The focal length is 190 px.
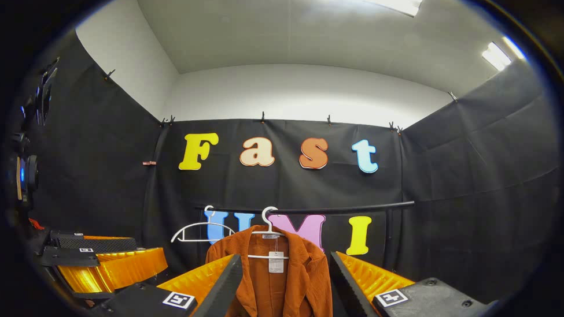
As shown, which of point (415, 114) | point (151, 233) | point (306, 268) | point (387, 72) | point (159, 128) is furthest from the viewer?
point (387, 72)

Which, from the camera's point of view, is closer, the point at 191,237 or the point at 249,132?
the point at 191,237

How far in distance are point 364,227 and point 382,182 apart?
385 millimetres

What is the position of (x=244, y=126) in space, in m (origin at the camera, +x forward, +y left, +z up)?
(1.365, 0.285, 0.277)

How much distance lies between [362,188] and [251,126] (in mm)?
946

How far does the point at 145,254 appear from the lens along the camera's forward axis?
19.56 inches

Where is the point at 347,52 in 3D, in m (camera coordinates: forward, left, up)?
(2.048, -0.890, 1.703)

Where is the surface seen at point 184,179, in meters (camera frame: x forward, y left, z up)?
(1.148, 0.682, -0.158)

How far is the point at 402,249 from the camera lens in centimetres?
85.8

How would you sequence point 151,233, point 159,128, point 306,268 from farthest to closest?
point 159,128 > point 151,233 > point 306,268

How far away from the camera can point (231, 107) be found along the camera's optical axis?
198.0 cm

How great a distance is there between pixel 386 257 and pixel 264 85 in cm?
234.6

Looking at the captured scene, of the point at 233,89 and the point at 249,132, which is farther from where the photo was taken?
the point at 233,89

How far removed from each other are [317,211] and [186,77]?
9.405 feet

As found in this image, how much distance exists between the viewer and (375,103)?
6.611ft

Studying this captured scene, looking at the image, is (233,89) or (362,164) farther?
(233,89)

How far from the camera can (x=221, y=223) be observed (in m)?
1.033

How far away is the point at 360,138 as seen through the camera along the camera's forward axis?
1.336m

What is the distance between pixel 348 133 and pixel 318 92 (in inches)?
38.88

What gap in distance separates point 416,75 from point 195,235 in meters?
3.743

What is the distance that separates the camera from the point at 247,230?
53.1cm

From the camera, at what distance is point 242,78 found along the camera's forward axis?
2223mm

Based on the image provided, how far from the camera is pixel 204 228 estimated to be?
100.7 cm
